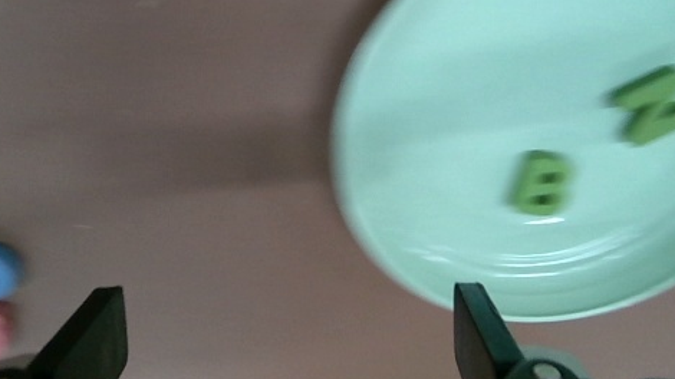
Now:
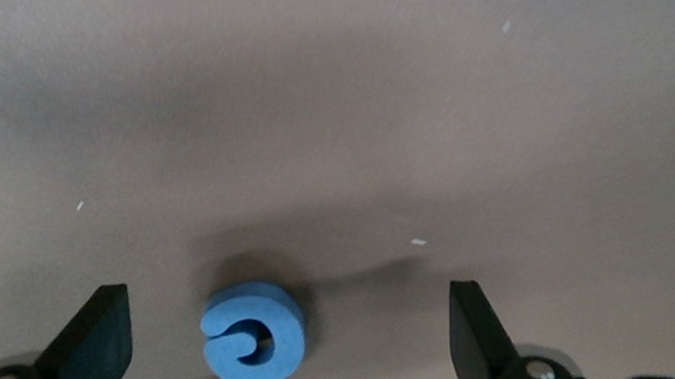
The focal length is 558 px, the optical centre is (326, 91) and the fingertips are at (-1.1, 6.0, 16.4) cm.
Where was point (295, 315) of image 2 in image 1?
[3, 263]
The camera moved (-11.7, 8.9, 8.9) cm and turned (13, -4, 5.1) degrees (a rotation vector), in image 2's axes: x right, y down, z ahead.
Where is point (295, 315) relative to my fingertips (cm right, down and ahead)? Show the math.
In image 1: (3, 263)
Lens distortion: small
With the camera's turn undone = (3, 263) rotated by (-13, 4, -5.1) degrees = (45, 434)
Disparity in x = 45 − 295 = -250 px
Pixels from centre = 45 − 326 = -281 px
Depth = (focal length × move right − pixels from centre × move ahead) / disparity = (558 × (-11.7) − (-281) × 8.9) / (-250) = (-6528.6 − (-2500.9)) / (-250) = -4027.7 / (-250) = 16.1 cm
Right of the camera = (x − centre x) × depth / focal length = (295 − 326) × 16.1 / 558 = -0.9 cm
Down from the camera = (y − centre y) × depth / focal length = (315 − 91) × 16.1 / 558 = 6.5 cm
Offset = (right, down, depth) − fingertips = (-0.9, 6.5, 16.1) − (-1.1, 6.0, 16.4) = (0.2, 0.5, -0.3) cm
If I closed now, would that point be between the fingertips? yes
